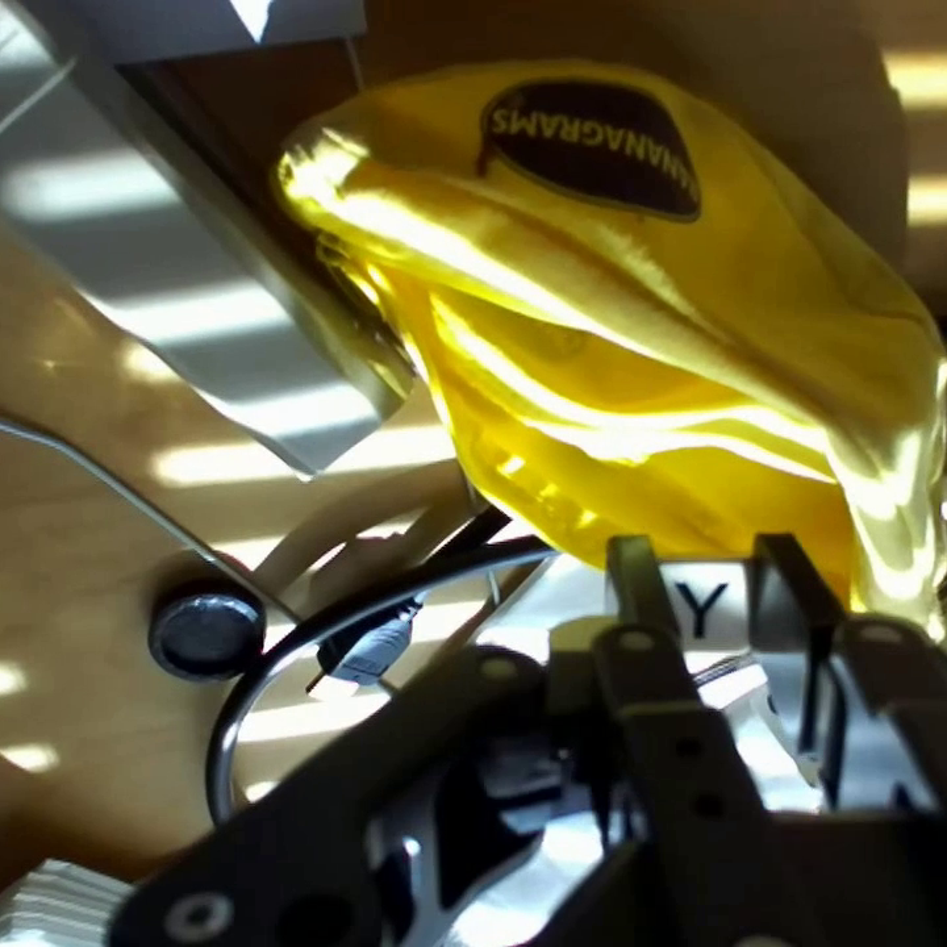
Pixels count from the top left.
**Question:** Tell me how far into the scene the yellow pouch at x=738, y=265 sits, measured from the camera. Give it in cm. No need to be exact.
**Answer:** 21 centimetres

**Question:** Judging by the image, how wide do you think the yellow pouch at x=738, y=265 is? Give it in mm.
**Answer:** 107 millimetres

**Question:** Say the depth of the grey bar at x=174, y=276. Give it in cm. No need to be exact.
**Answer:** 18 centimetres

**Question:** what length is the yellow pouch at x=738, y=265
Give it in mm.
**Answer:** 185 millimetres

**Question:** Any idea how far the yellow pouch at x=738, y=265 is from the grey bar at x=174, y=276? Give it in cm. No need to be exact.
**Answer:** 11 centimetres

